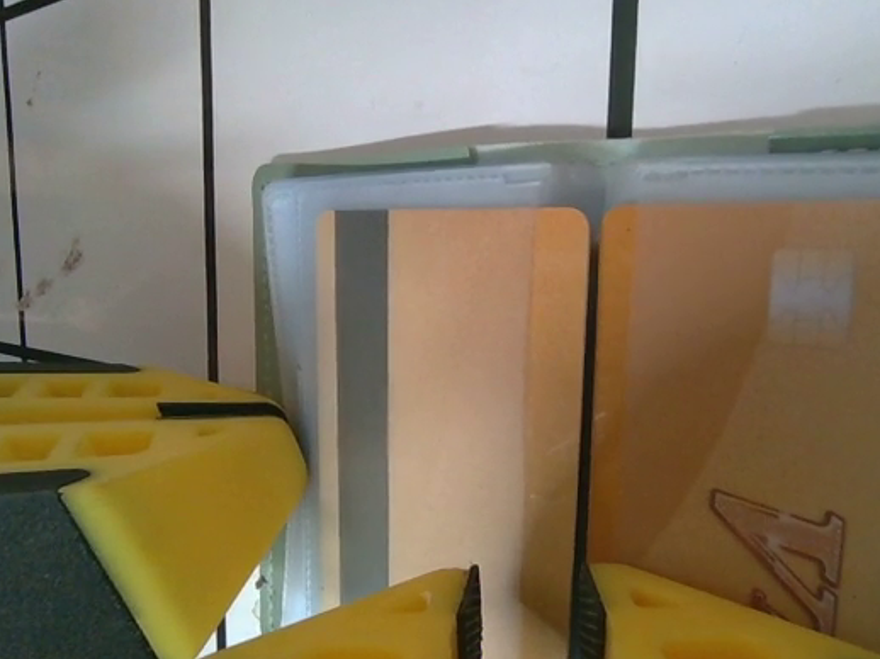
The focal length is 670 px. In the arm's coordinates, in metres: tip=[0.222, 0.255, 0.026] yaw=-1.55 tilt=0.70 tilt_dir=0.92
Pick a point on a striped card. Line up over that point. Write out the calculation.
Striped card: pixel (466, 398)
Spot straight below the gripper: (548, 590)
Gap right in the picture ~ -0.012 m
Gap up in the picture ~ 0.028 m
Picture right, in the arm's axes = (cos(yaw), sin(yaw)) = (cos(-1.55), sin(-1.55)) = (0.021, -1.000)
Picture up, in the arm's axes = (-sin(yaw), cos(yaw)) = (1.000, 0.021)
Move = gap right * picture right + gap up * picture up = -0.012 * (0.021, -1.000) + 0.028 * (1.000, 0.021) = (0.028, 0.013) m
Target = tip + move = (0.222, 0.255) + (0.028, 0.013) = (0.250, 0.268) m
Distance to move = sqrt(0.028**2 + 0.013**2) = 0.031 m
Lined up to begin with (within 0.02 m)? 0.031 >= 0.02, so no
